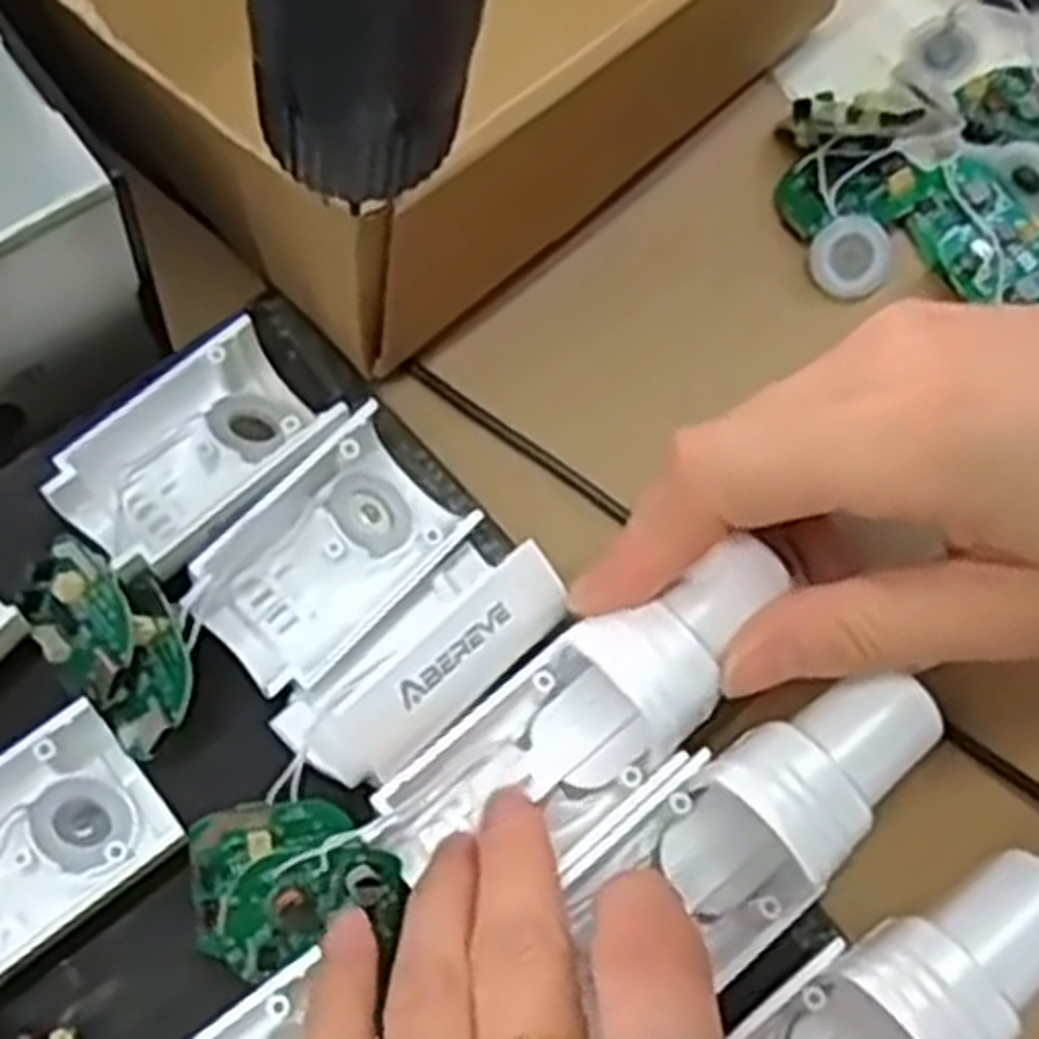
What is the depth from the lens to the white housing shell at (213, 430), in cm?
29.1
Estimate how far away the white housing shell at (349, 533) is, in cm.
28.3
